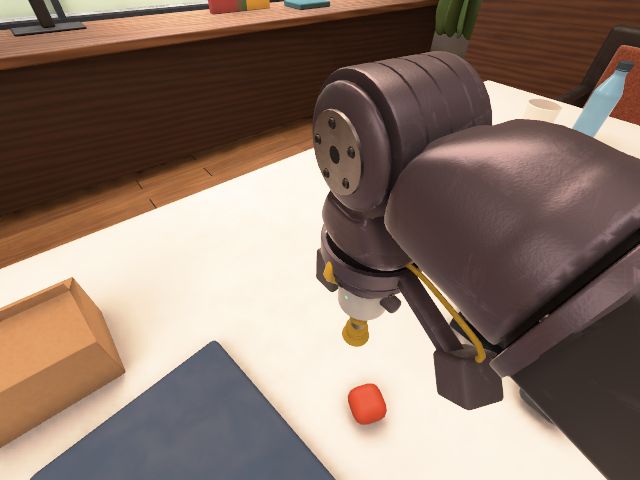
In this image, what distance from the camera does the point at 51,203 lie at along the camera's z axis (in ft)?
6.137

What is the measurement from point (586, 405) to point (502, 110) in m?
1.313

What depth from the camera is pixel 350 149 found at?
0.423 ft

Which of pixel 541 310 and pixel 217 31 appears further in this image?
pixel 217 31

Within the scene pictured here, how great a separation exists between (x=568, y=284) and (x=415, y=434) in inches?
15.76

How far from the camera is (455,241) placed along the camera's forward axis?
0.330 feet

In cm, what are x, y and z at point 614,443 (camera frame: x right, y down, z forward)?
(7.9, 5.4, 8.5)

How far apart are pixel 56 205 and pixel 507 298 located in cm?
239.3

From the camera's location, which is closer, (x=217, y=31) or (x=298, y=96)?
(x=217, y=31)

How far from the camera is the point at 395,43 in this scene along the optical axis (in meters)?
2.798

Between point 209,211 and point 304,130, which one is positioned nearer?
point 209,211

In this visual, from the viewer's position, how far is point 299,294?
0.551m

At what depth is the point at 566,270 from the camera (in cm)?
7.9

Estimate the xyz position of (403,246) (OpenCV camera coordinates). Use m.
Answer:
(0.034, 0.003, 0.128)

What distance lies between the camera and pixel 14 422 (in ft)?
1.226

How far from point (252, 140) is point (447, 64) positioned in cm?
251.2

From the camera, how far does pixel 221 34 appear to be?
182.1 centimetres

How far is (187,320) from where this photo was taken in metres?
0.510

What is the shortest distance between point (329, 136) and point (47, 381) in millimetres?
450

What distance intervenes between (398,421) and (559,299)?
1.305 feet

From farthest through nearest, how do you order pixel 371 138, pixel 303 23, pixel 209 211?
pixel 303 23 → pixel 209 211 → pixel 371 138

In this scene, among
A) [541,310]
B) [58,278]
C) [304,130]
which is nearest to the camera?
[541,310]

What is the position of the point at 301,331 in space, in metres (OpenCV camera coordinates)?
(-0.029, 0.144, 0.500)
